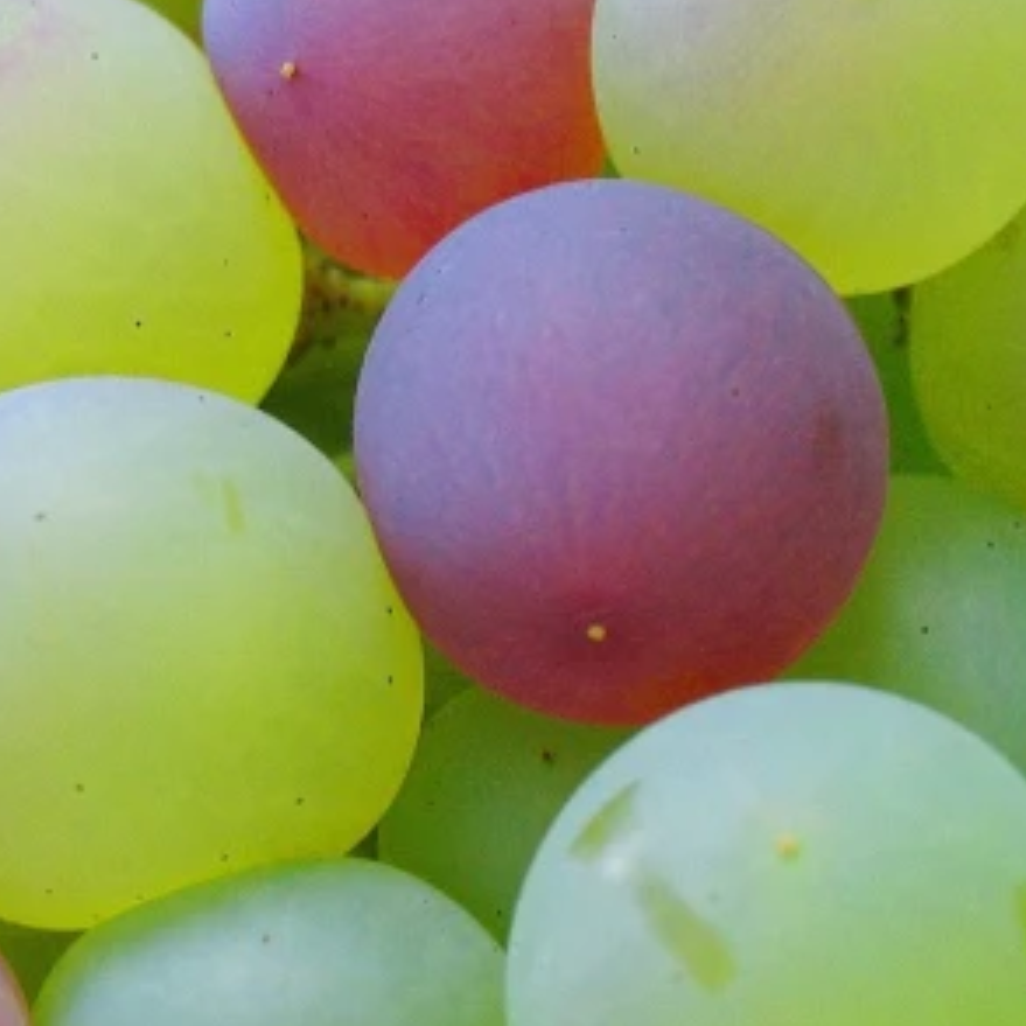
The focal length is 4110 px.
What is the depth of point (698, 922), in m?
0.11
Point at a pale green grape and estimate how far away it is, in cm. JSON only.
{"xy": [113, 653], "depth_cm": 11.9}
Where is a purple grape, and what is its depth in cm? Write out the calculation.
Location: (621, 453)
Edges: (481, 215), (747, 677)
Apparent span = √((747 − 481)² + (677 − 215)²) = 533 px
Physical span ≈ 1.6 cm
Depth = focal length × physical span / apparent span = 4110 × 1.6 / 533 = 12.3 cm
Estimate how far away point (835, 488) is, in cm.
12.1
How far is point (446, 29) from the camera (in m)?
0.13
